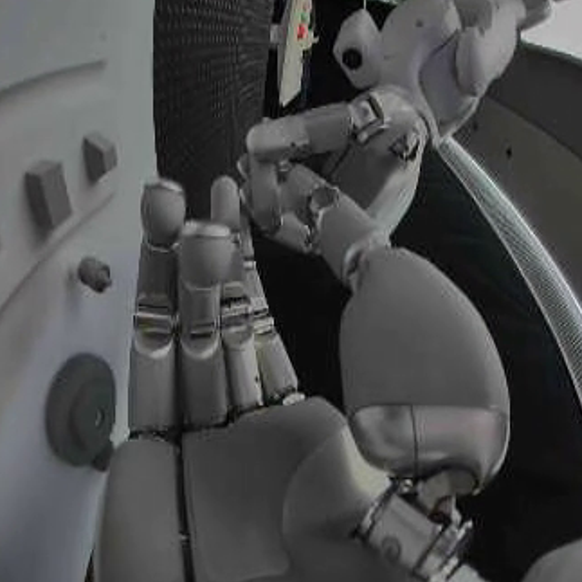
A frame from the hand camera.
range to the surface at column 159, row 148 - 17.7 cm
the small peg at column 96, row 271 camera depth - 10.8 cm
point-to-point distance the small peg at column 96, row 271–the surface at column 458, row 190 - 240.3 cm
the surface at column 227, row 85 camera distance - 28.0 cm
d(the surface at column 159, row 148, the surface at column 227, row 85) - 16.7 cm
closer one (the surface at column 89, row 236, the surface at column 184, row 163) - the surface at column 89, row 236
